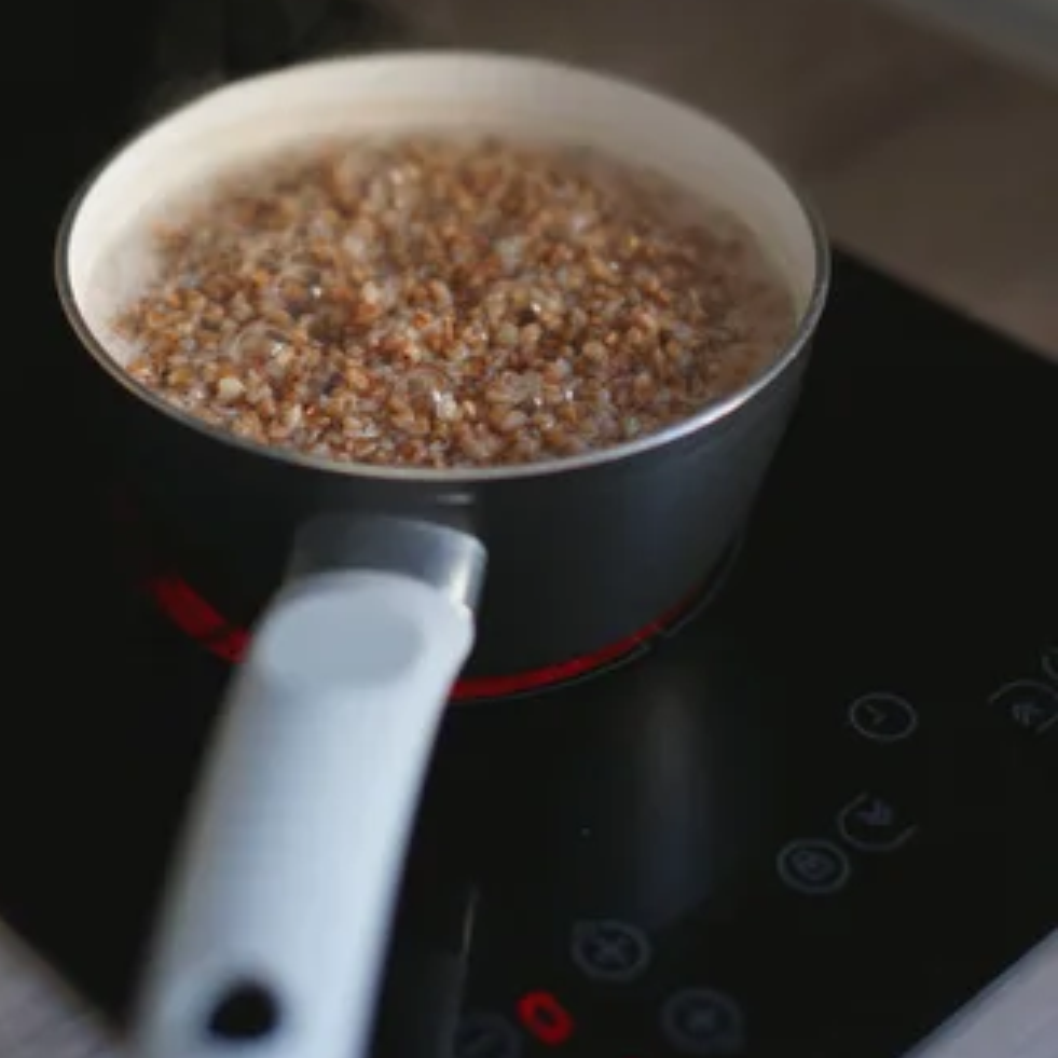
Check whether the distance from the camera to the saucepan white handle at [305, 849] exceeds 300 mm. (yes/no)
yes

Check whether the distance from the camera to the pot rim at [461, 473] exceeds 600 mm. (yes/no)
yes

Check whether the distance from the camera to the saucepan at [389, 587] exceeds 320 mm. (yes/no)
yes

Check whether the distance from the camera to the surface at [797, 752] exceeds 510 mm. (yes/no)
yes

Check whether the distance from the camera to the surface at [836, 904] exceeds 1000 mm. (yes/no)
no

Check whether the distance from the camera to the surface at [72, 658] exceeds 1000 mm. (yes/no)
no

